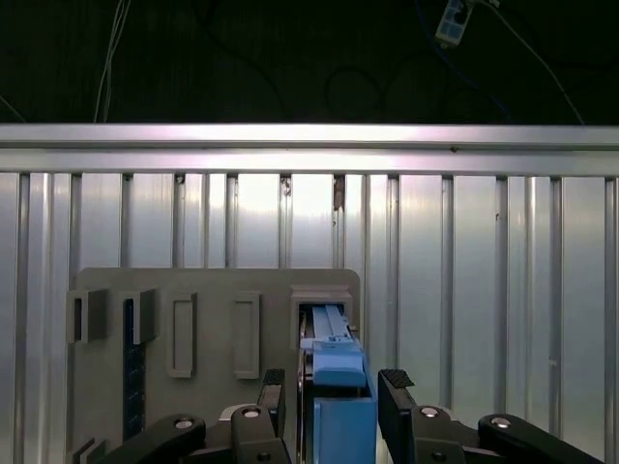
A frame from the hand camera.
Which is closest to the camera between point (270, 236) and point (248, 84)? -> Point (270, 236), I think.
How far away does point (18, 280) sit from the point where this was shot? -> Roughly 11.3 inches from the viewpoint.
is point (365, 263) further away than 8.4 inches from cam -> Yes.
Give me the range from the camera to point (43, 172). -> Looks like 11.4 inches.
Depth of point (127, 349) from the viewer? -> Estimated at 10.1 inches.
